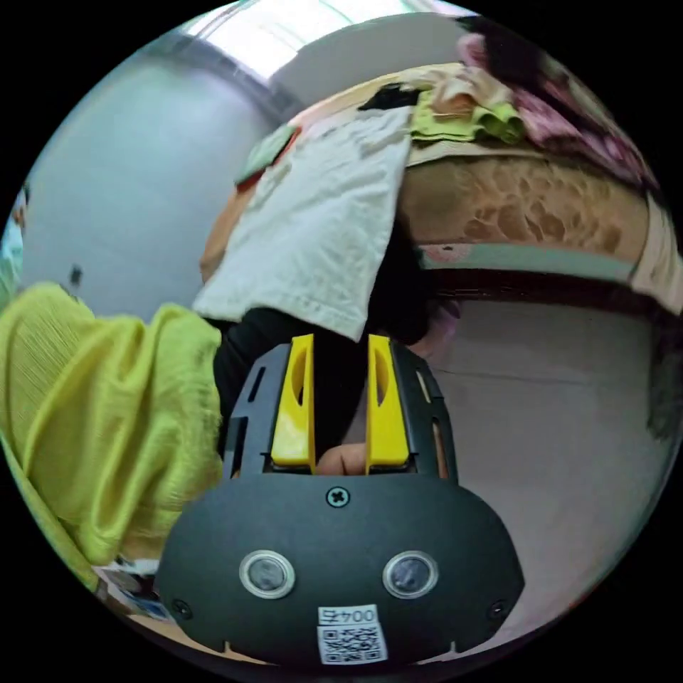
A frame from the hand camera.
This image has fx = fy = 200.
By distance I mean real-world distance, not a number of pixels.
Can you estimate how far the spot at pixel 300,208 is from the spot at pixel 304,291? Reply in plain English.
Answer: The segment joining the spot at pixel 304,291 and the spot at pixel 300,208 has a length of 252 mm.
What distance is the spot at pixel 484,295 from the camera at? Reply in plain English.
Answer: The spot at pixel 484,295 is at a depth of 511 mm.
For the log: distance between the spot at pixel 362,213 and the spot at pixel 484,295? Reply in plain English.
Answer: Between the spot at pixel 362,213 and the spot at pixel 484,295, the distance is 511 mm.
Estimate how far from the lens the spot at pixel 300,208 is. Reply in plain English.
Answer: The spot at pixel 300,208 lies at roughly 325 mm from the camera.
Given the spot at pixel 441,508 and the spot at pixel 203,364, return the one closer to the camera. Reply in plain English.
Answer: Between the spot at pixel 441,508 and the spot at pixel 203,364, the one more in the foreground is the spot at pixel 441,508.
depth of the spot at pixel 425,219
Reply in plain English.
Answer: The camera sees the spot at pixel 425,219 at a depth of 269 mm.
